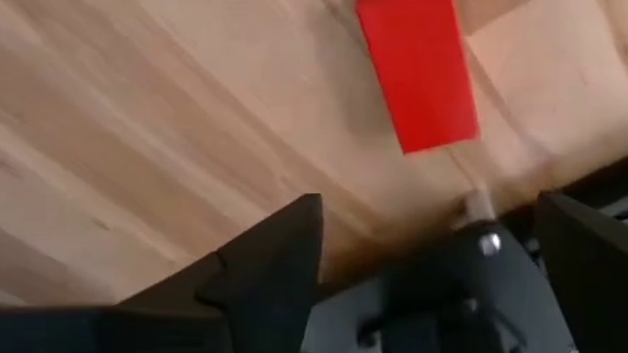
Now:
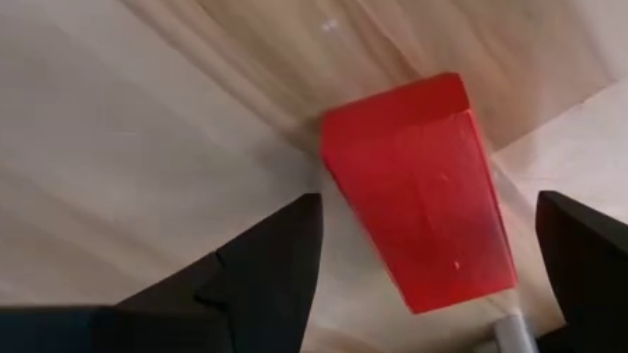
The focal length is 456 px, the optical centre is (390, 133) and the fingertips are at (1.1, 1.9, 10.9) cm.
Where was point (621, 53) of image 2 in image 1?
out of view
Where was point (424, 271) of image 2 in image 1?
[414, 116]
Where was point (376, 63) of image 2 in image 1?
out of view
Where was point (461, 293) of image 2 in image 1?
[440, 137]
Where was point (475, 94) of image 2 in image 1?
out of view
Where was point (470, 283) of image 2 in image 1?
[445, 130]
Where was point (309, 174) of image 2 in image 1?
[343, 41]
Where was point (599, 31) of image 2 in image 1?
out of view
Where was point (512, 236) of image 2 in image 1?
[477, 105]
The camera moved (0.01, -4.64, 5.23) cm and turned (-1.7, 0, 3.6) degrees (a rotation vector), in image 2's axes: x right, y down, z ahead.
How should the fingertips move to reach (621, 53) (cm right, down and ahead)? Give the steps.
In image 1: out of view, so can't triangulate
Estimated depth ~ 9.7 cm
Right of the camera = (x - centre x) * depth / focal length = (621 - 390) * 9.7 / 456 = 4.9 cm
Down from the camera = (y - centre y) * depth / focal length = (53 - 133) * 9.7 / 456 = -1.7 cm
From the fingertips = (right, down, depth) - fingertips = (4.9, -1.7, 9.7) - (1.1, 1.9, 10.9) = (3.8, -3.6, -1.2) cm
Would closing now pinch that exact spot? no
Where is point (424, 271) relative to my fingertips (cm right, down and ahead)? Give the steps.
In image 1: (414, 116)
Lens distortion: small
Without the rotation = (414, 116) rotated by (1.7, 0, -3.6) degrees = (412, 101)
Shift in y = 101 - 271 = -170 px
Pixels from centre = 101 - 133 = -32 px
Depth = (focal length * move down - pixels from centre * move ahead) / shift = (456 * (-4.64) - (-32) * 5.23) / (-170) = (-2115.84 - (-167.36)) / (-170) = -1948.48 / (-170) = 11.5 cm
Right of the camera = (x - centre x) * depth / focal length = (424 - 390) * 11.5 / 456 = 0.9 cm
Down from the camera = (y - centre y) * depth / focal length = (271 - 133) * 11.5 / 456 = 3.5 cm
From the fingertips = (right, down, depth) - fingertips = (0.9, 3.5, 11.5) - (1.1, 1.9, 10.9) = (-0.2, 1.6, 0.6) cm
Would closing now pinch that exact spot? maybe
